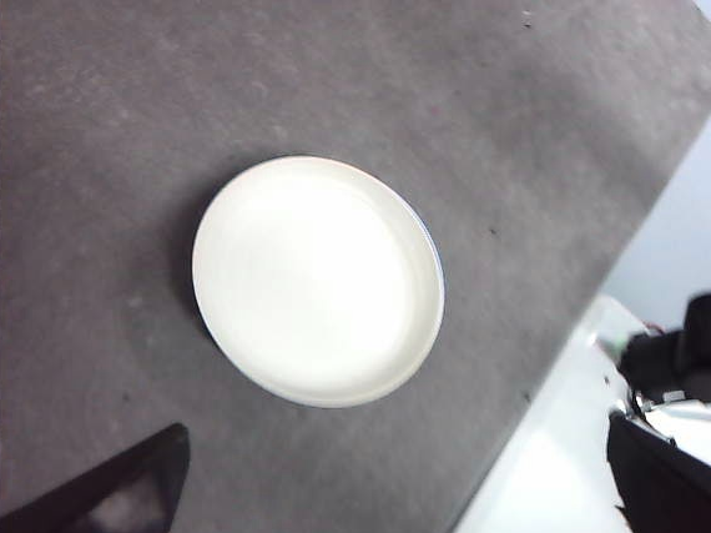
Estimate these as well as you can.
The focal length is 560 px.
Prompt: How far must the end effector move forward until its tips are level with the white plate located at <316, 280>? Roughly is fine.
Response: 34 centimeters

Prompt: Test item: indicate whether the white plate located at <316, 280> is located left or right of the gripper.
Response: left

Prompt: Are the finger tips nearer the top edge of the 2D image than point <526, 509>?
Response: yes

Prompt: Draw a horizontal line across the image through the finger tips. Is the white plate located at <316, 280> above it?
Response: yes

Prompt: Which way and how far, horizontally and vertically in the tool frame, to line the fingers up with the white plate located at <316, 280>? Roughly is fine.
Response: left by 7 centimeters; down by 8 centimeters

